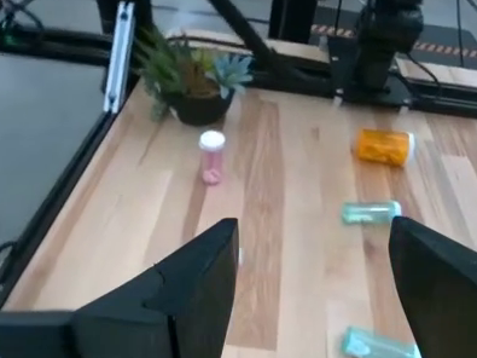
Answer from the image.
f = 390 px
If you stood where the camera is, facing the same way, which way, left or right, would you turn your head to look straight at the orange medicine bottle located at x=385, y=146?
right

Looking through the camera, which side of the pink bottle located at x=210, y=140 does the orange medicine bottle located at x=385, y=146 sit on, right or left?
right

Were the pink bottle located at x=210, y=140 moved across to the gripper's other side, would it appear left of the gripper in the image?
no

